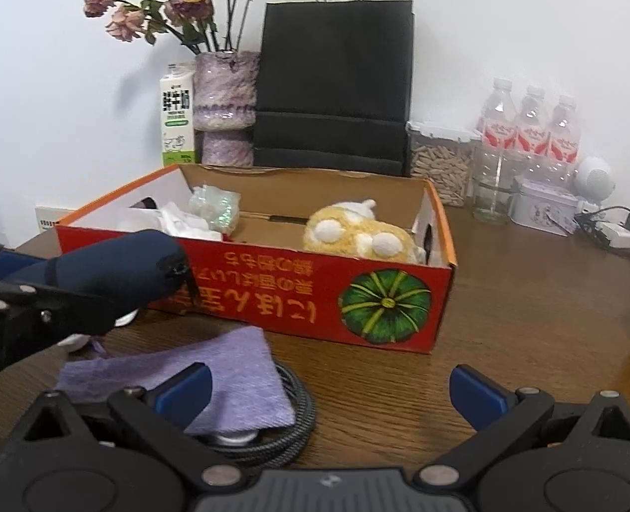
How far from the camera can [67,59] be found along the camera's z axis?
795 mm

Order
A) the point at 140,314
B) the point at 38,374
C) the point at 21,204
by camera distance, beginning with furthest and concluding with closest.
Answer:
the point at 21,204
the point at 140,314
the point at 38,374

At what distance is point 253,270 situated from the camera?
240 mm

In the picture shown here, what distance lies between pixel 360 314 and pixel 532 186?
1.393 feet

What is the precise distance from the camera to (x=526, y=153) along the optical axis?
0.526 m

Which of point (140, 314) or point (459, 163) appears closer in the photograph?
point (140, 314)

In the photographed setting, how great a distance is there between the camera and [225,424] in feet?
0.516

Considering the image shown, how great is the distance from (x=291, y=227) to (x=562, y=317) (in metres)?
0.318

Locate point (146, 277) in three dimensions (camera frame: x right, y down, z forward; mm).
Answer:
(-79, 9, 162)

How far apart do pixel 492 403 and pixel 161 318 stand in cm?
25.0

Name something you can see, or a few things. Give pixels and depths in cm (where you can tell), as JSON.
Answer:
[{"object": "coiled grey cable", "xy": [306, 417]}, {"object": "black paper bag", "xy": [336, 88], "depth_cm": 54.1}, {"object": "pouch", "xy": [121, 268], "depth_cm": 15.6}, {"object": "purple cloth", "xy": [244, 380], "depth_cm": 18.7}]

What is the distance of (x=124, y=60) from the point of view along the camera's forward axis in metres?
0.748

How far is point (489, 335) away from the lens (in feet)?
0.869

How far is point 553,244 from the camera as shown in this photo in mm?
449

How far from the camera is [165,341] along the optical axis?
0.820 feet

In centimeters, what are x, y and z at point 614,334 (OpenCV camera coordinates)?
(28.1, 6.9, 25.9)

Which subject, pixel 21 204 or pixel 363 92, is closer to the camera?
pixel 363 92

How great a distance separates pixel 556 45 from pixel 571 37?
0.039m
